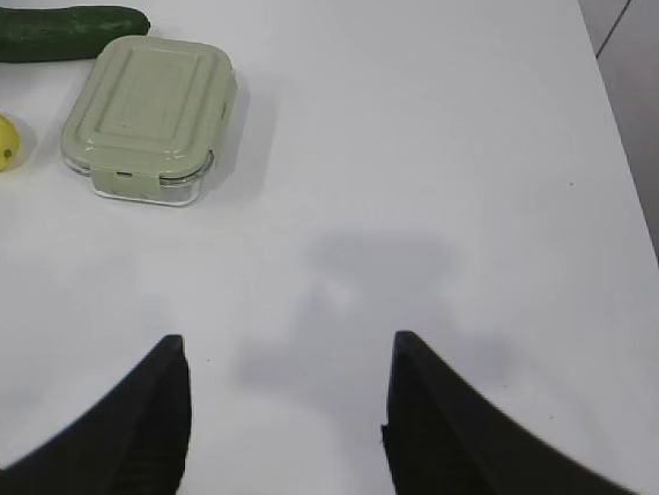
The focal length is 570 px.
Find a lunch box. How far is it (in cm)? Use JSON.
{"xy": [152, 117], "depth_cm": 39.9}
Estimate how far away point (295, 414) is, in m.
0.346
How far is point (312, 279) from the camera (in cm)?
40.1
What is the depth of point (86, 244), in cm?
40.6
